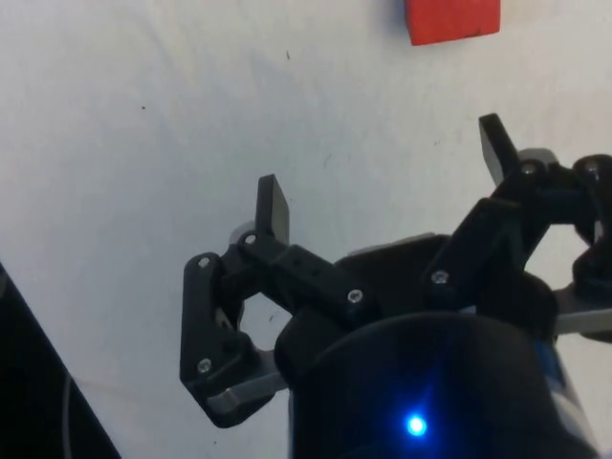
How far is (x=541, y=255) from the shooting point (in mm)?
486

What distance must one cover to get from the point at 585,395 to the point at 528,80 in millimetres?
345

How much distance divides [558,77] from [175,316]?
0.379 metres

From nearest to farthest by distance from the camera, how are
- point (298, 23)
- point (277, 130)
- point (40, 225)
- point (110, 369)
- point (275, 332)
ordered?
point (298, 23), point (277, 130), point (40, 225), point (275, 332), point (110, 369)

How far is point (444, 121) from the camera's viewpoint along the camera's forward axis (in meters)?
0.419

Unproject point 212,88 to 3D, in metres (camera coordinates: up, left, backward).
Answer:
(0.107, 0.067, -0.413)

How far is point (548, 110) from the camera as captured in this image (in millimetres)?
410

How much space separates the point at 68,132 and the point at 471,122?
29.7 cm

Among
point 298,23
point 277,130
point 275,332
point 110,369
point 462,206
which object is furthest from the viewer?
point 110,369

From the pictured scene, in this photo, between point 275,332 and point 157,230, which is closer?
point 157,230

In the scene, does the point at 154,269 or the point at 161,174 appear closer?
the point at 161,174

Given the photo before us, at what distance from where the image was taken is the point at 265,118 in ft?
1.390

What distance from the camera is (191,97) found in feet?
1.369

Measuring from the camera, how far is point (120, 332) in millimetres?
567

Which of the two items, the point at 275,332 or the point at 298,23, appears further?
the point at 275,332

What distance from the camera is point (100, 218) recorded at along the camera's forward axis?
19.13 inches

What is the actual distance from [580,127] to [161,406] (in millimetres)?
490

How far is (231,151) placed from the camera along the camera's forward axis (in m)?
0.442

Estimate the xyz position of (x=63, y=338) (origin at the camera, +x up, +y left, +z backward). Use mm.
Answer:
(-97, 240, -577)

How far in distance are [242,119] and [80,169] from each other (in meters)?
0.138

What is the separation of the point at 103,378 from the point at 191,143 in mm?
303

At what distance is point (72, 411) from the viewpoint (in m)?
0.648

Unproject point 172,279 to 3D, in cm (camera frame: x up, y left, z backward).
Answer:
(-3.6, 12.2, -52.3)
